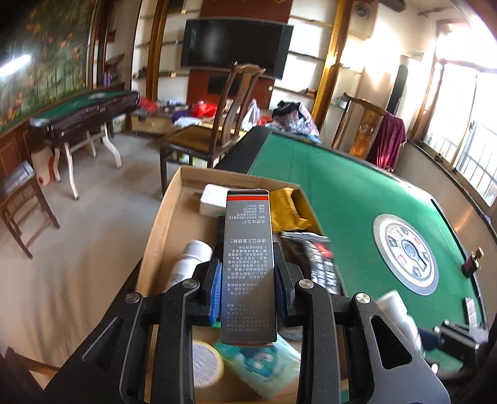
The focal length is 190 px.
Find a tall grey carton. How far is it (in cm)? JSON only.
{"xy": [247, 249], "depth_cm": 9.7}
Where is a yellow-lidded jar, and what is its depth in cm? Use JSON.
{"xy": [207, 364], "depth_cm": 10.0}
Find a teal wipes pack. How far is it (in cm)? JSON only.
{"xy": [261, 360], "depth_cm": 11.7}
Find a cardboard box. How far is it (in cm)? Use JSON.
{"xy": [174, 199], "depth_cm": 25.5}
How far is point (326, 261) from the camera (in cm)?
17.8
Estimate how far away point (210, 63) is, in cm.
176.3
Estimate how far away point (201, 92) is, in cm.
212.9
